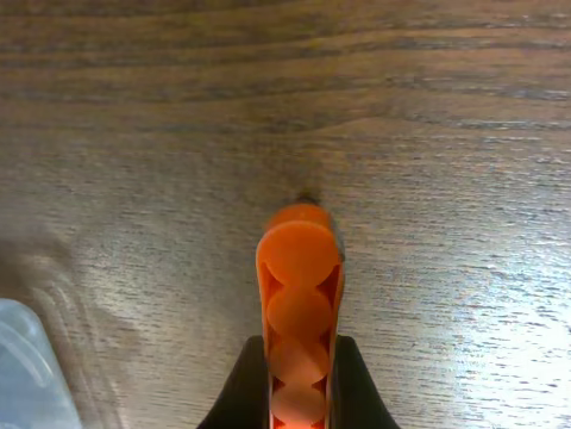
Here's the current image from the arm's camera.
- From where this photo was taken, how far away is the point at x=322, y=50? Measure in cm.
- Its depth is about 7.6 cm.
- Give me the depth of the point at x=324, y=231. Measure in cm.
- It's 7.6 cm away.
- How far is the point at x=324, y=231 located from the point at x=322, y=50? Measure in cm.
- Just about 3.6 cm.
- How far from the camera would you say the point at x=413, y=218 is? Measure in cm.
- Approximately 8.6 cm.
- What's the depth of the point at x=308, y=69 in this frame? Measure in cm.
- Estimated at 7.8 cm.
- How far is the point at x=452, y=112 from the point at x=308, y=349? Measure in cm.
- Around 5.6 cm, point to point.
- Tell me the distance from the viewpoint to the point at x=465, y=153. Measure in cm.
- I'd say 7.9 cm.
